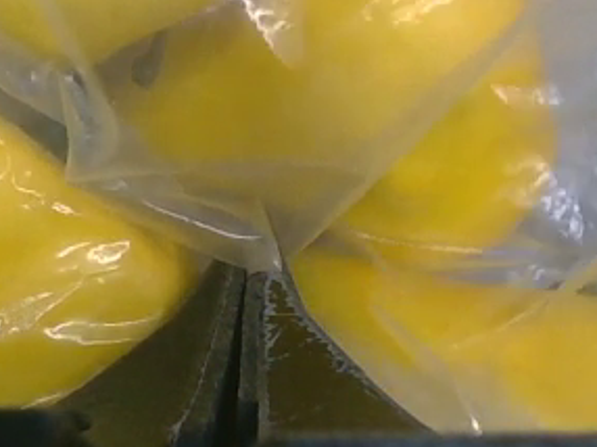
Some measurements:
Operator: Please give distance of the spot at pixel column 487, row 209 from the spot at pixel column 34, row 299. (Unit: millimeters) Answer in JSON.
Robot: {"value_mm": 97}
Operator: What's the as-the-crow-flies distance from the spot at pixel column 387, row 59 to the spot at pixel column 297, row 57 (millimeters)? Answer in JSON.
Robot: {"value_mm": 19}
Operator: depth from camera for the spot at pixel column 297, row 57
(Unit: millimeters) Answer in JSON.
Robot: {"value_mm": 167}
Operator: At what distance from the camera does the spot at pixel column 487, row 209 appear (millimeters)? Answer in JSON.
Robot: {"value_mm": 177}
